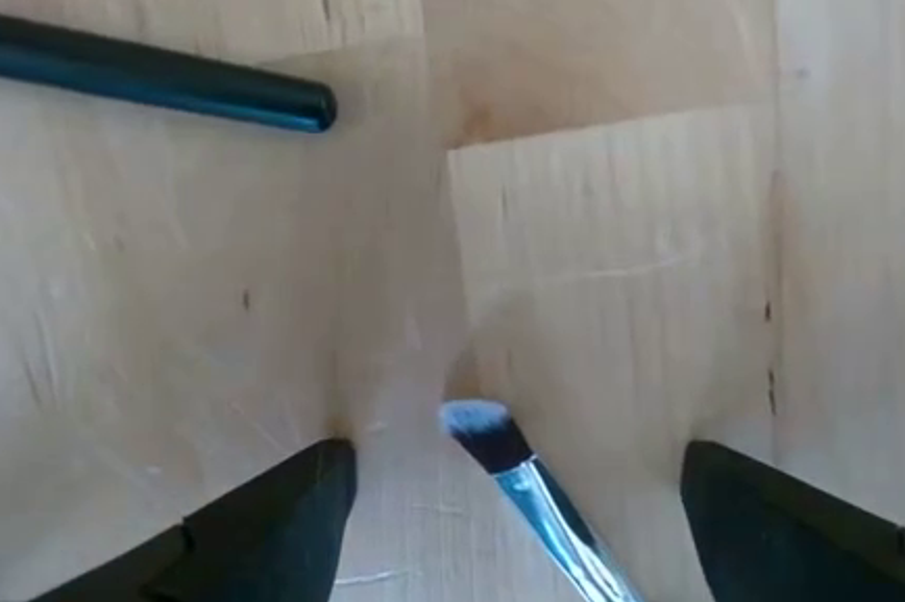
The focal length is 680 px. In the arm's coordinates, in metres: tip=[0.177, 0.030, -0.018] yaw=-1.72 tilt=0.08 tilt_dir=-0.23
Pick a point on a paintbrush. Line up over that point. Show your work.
Paintbrush: pixel (482, 428)
Where the gripper would land: (523, 467)
Error right in the image ≈ -0.007 m
Error up in the image ≈ 0.008 m
Image right, in the arm's axes = (cos(yaw), sin(yaw)) = (cos(-1.72), sin(-1.72)) = (-0.149, -0.989)
Image up, in the arm's axes = (-sin(yaw), cos(yaw)) = (0.989, -0.149)
Move = error right * image right + error up * image up = -0.007 * (-0.149, -0.989) + 0.008 * (0.989, -0.149) = (0.009, 0.006) m
New position = tip + move = (0.177, 0.030) + (0.009, 0.006) = (0.186, 0.036) m
Distance to move = sqrt(0.009^2 + 0.006^2) = 0.011 m
Lined up before the move (within 0.02 m)? 0.011 < 0.02, so yes
